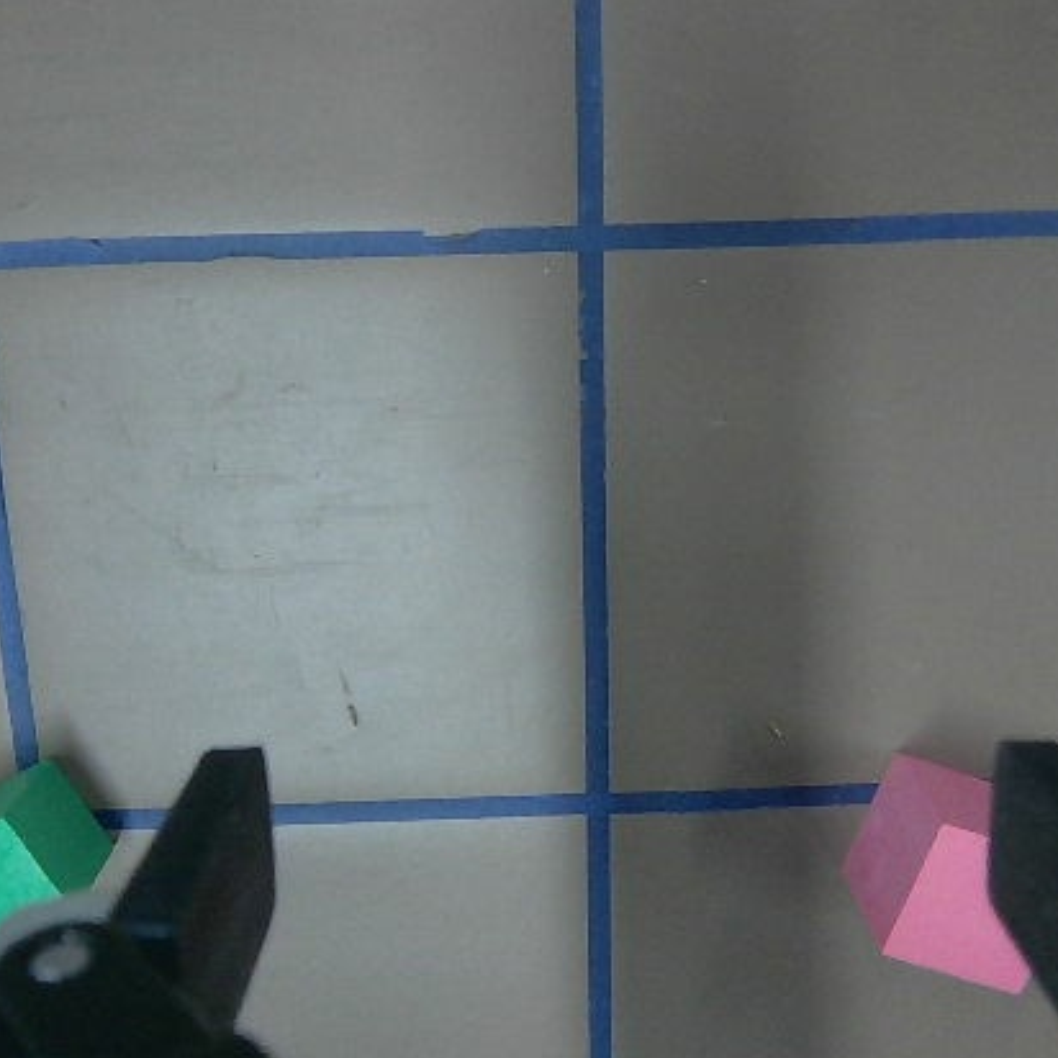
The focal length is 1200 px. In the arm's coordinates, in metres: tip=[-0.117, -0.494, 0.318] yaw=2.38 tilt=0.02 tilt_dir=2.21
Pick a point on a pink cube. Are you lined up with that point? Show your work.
Pink cube: at (941, 866)
Going straight down, the gripper lands at: (571, 408)
Error right in the image ~ 0.136 m
Error up in the image ~ -0.170 m
Image right, in the arm's axes = (cos(yaw), sin(yaw)) = (cos(2.38), sin(2.38)) = (-0.724, 0.690)
Image up, in the arm's axes = (-sin(yaw), cos(yaw)) = (-0.690, -0.724)
Move = error right * image right + error up * image up = 0.136 * (-0.724, 0.690) + (-0.170) * (-0.690, -0.724) = (0.019, 0.217) m
Target = tip + move = (-0.117, -0.494) + (0.019, 0.217) = (-0.098, -0.277) m
Distance to move = sqrt(0.019**2 + 0.217**2) = 0.218 m
Lined up (within 0.02 m)? 0.218 >= 0.02, so no
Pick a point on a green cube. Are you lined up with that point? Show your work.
Green cube: at (6, 856)
Going straight down, the gripper lands at: (571, 408)
Error right in the image ~ -0.221 m
Error up in the image ~ -0.162 m
Image right, in the arm's axes = (cos(yaw), sin(yaw)) = (cos(2.38), sin(2.38)) = (-0.724, 0.690)
Image up, in the arm's axes = (-sin(yaw), cos(yaw)) = (-0.690, -0.724)
Move = error right * image right + error up * image up = -0.221 * (-0.724, 0.690) + (-0.162) * (-0.690, -0.724) = (0.272, -0.035) m
Target = tip + move = (-0.117, -0.494) + (0.272, -0.035) = (0.155, -0.529) m
Distance to move = sqrt(0.272**2 + (-0.035)**2) = 0.274 m
Lined up (within 0.02 m)? 0.274 >= 0.02, so no
